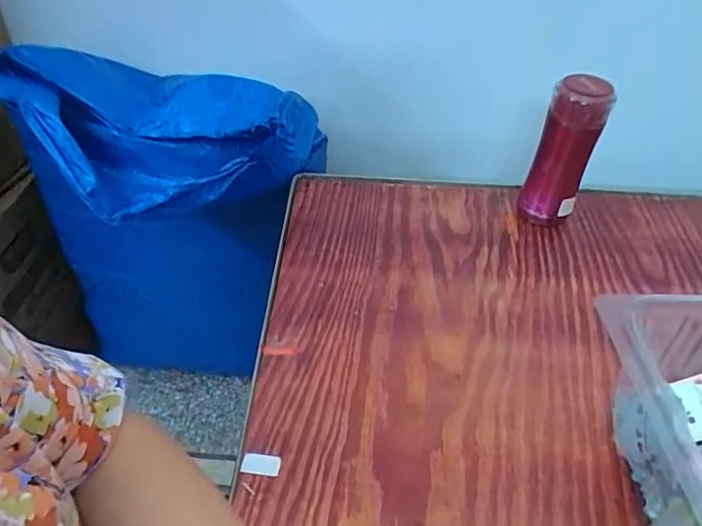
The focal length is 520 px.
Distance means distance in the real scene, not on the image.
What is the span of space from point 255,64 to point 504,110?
64.8 cm

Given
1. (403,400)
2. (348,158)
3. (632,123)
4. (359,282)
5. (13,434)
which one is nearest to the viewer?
(13,434)

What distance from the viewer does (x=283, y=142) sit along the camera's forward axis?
0.707 m

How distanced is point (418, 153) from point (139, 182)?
0.531 meters

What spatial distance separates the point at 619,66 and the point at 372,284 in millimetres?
449

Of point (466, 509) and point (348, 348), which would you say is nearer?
point (466, 509)

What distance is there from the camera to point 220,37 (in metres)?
1.204

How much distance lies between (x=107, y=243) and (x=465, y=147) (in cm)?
67.5

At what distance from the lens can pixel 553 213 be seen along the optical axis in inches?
27.11

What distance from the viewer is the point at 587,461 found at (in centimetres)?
45.2

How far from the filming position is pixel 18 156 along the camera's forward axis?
82.9 cm

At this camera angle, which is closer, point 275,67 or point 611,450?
point 611,450

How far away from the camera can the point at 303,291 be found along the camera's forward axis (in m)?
0.601

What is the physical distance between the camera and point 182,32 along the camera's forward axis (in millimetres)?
1256

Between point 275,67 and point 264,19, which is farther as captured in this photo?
point 275,67

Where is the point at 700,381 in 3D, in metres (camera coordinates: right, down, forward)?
(0.301, 0.102, 0.444)

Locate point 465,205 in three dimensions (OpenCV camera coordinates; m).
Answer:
(0.163, -0.083, 0.733)

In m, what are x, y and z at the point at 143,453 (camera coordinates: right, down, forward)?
(-0.127, 0.117, 0.315)

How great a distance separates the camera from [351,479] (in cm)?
43.6

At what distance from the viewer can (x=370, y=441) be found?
0.465 metres

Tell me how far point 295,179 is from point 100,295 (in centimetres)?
52.0

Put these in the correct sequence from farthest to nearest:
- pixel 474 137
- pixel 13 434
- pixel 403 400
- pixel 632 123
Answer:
pixel 474 137 → pixel 632 123 → pixel 403 400 → pixel 13 434

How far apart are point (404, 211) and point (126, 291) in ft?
1.898
